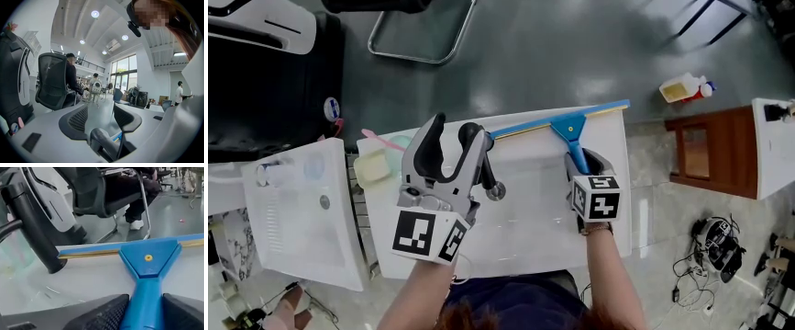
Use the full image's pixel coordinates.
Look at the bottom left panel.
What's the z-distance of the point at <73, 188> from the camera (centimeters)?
About 94.2 cm.
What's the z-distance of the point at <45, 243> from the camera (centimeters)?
About 24.7 cm.
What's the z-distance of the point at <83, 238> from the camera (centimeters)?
About 157.9 cm.
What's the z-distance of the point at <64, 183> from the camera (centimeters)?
About 227.0 cm.
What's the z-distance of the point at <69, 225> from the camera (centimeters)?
About 133.5 cm.
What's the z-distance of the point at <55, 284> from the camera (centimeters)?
About 20.0 cm.
